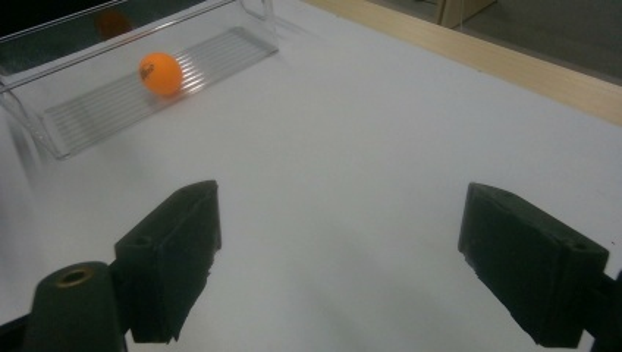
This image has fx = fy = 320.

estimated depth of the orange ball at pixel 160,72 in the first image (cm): 30
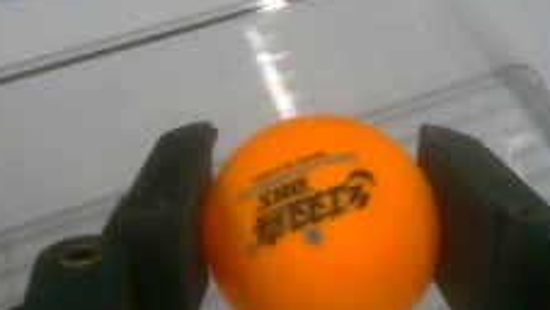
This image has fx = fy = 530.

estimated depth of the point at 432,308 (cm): 17
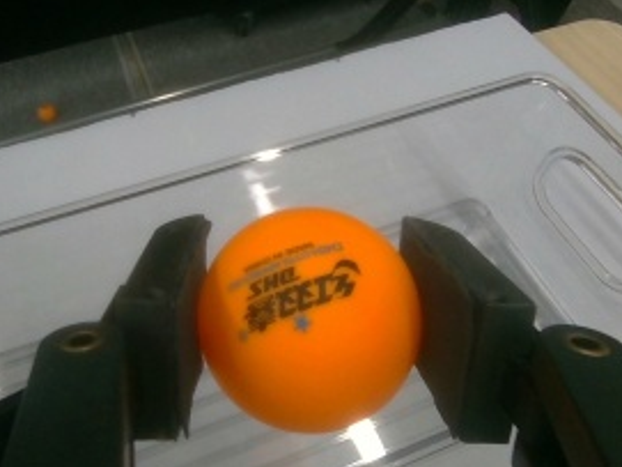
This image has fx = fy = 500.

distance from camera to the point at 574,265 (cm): 23
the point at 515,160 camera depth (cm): 22
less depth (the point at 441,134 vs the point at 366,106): point at 441,134
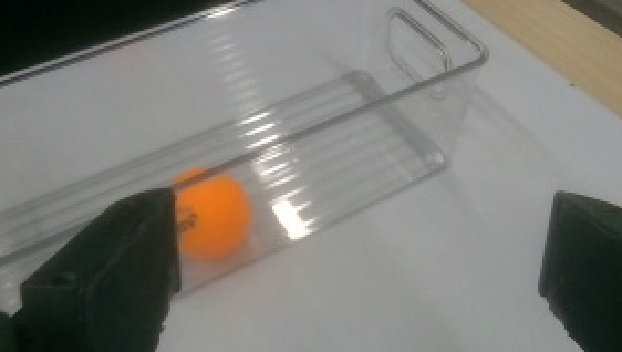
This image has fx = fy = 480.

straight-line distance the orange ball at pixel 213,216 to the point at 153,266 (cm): 11
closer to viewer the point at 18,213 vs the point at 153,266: point at 153,266
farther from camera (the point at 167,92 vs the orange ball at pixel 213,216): point at 167,92
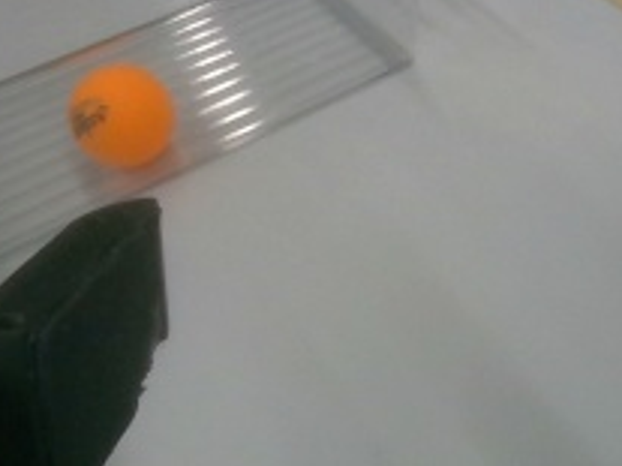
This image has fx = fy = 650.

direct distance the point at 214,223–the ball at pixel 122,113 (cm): 5
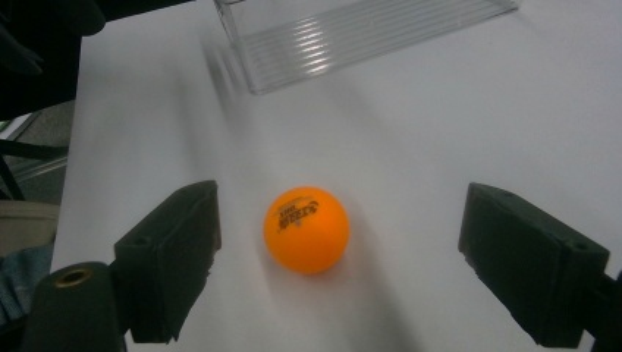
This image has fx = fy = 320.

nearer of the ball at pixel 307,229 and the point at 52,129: ball at pixel 307,229
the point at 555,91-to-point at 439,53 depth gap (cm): 4
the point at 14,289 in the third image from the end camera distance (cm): 16
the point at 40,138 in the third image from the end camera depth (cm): 24
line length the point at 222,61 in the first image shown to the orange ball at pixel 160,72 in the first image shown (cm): 8
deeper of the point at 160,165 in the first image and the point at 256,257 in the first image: point at 160,165 in the first image
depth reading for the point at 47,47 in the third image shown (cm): 116
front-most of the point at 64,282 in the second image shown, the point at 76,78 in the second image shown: point at 64,282 in the second image shown
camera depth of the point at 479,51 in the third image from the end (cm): 21
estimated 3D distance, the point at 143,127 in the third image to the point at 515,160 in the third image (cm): 18
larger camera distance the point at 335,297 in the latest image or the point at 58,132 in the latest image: point at 58,132 in the latest image
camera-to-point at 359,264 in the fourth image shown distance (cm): 23
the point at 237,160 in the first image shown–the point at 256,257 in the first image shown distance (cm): 9
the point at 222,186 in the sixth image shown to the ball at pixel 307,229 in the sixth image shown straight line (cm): 9
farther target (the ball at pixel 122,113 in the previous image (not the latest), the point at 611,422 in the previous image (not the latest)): ball at pixel 122,113 in the previous image (not the latest)
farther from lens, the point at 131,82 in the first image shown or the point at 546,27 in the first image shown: point at 546,27 in the first image shown
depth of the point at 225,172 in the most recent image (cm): 21
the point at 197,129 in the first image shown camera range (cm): 29
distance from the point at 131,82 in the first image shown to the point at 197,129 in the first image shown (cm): 13
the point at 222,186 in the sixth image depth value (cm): 20
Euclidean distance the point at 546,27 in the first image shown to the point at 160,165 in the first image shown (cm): 209
